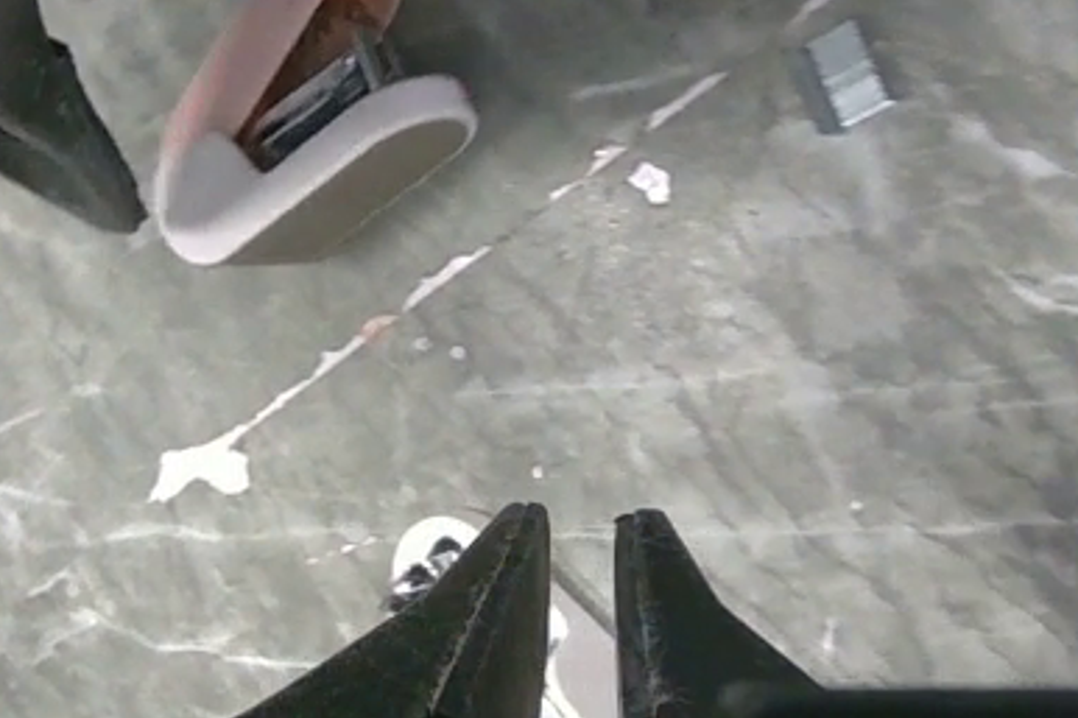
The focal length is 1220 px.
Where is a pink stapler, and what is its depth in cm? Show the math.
Location: (305, 135)
Edges: (225, 34), (367, 220)
Size in the image = sqrt((367 - 225)^2 + (220 - 34)^2) = 234 px
Actual size: about 4.4 cm
Depth = focal length * actual size / size in the image = 1220 * 4.4 / 234 = 22.9 cm
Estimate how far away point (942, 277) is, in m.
0.20
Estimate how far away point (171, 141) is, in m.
0.23
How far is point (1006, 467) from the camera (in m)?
0.20
